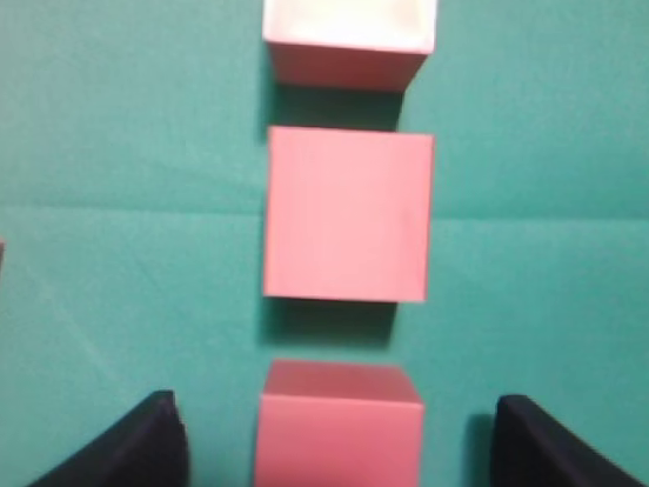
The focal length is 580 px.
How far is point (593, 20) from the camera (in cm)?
13.4
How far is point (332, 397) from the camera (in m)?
0.108
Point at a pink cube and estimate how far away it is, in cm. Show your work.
Pixel: (340, 426)
Opposite edges: (257, 455), (419, 466)
Size in pixels = sqrt((419 - 257)^2 + (466 - 455)^2) = 162 px
Physical size ≈ 3.0 cm
Depth = focal length * physical size / size in pixels = 580 * 3.0 / 162 = 10.7 cm
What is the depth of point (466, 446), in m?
0.140
